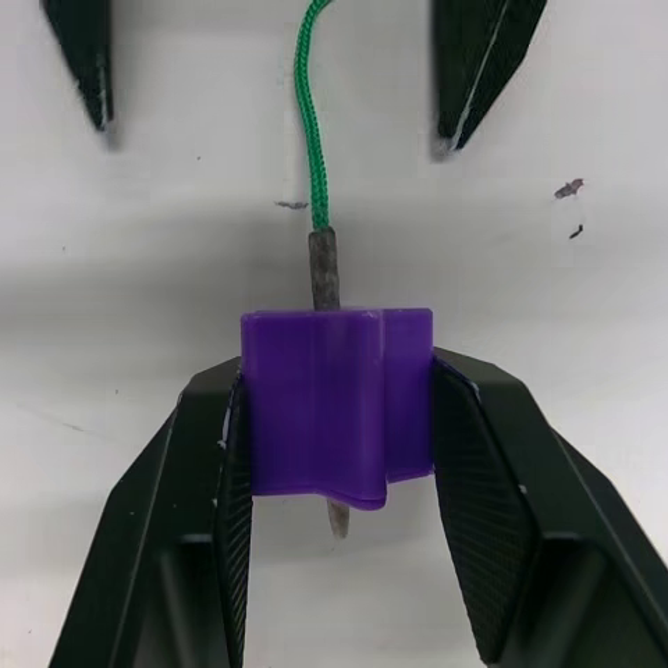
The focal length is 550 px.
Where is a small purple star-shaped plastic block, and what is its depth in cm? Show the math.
Position in the image: (337, 379)
Edges: (336, 312), (340, 499)
Size in the image = √((340 − 336)² + (499 − 312)²) = 187 px
Real size ≈ 2.8 cm
Depth = focal length × real size ÷ size in the image = 550 × 2.8 ÷ 187 = 8.2 cm
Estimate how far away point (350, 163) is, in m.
0.110
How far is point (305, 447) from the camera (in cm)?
8.4
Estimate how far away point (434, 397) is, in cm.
8.7
